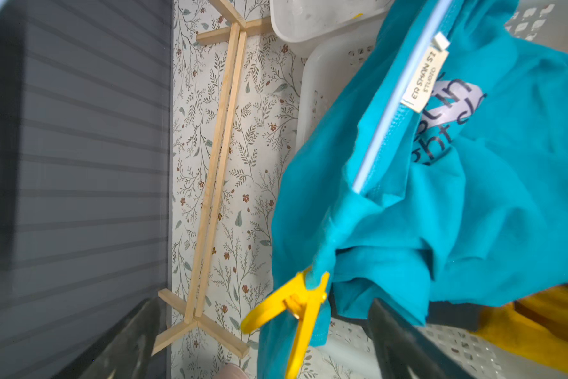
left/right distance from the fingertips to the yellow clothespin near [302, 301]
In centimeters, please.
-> right 2.0 cm
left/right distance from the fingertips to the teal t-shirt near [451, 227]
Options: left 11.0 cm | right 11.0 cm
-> right 11.0 cm
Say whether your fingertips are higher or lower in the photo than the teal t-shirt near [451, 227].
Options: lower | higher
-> lower
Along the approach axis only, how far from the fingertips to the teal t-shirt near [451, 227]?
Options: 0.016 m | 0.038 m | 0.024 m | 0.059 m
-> 0.038 m
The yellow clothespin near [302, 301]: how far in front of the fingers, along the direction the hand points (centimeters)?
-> 0.8 cm
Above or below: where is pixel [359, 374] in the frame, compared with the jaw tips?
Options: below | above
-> below
